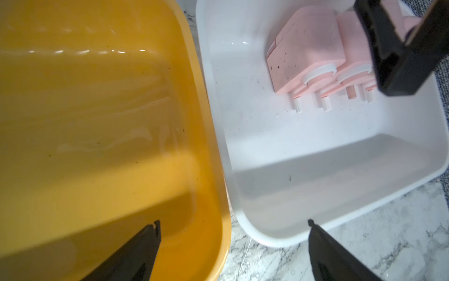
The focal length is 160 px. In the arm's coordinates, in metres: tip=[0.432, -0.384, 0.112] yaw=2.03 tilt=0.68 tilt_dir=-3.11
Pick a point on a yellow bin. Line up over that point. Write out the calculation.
Yellow bin: at (110, 162)
Going straight down, the gripper lands at: (218, 218)
Gap right in the image ≈ -0.098 m
Gap up in the image ≈ 0.042 m
Image right, in the arm's axes = (cos(yaw), sin(yaw)) = (cos(2.03), sin(2.03)) = (-0.443, 0.896)
Image up, in the arm's axes = (-sin(yaw), cos(yaw)) = (-0.896, -0.443)
Move = gap right × image right + gap up × image up = -0.098 × (-0.443, 0.896) + 0.042 × (-0.896, -0.443) = (0.006, -0.106) m
New position = tip + move = (0.432, -0.384) + (0.006, -0.106) = (0.438, -0.490) m
Length of the move = √(0.006² + (-0.106)²) = 0.106 m
Lined up to begin with (within 0.02 m)? 0.106 ≥ 0.02, so no
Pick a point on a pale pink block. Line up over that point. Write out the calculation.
Pale pink block: at (309, 47)
Going straight down, the gripper lands at: (218, 218)
Gap right in the image ≈ 0.094 m
Gap up in the image ≈ 0.150 m
Image right, in the arm's axes = (cos(yaw), sin(yaw)) = (cos(2.03), sin(2.03)) = (-0.443, 0.896)
Image up, in the arm's axes = (-sin(yaw), cos(yaw)) = (-0.896, -0.443)
Move = gap right × image right + gap up × image up = 0.094 × (-0.443, 0.896) + 0.150 × (-0.896, -0.443) = (-0.176, 0.018) m
New position = tip + move = (0.432, -0.384) + (-0.176, 0.018) = (0.256, -0.366) m
Length of the move = √((-0.176)² + 0.018²) = 0.177 m
Lined up to begin with (within 0.02 m)? 0.177 ≥ 0.02, so no
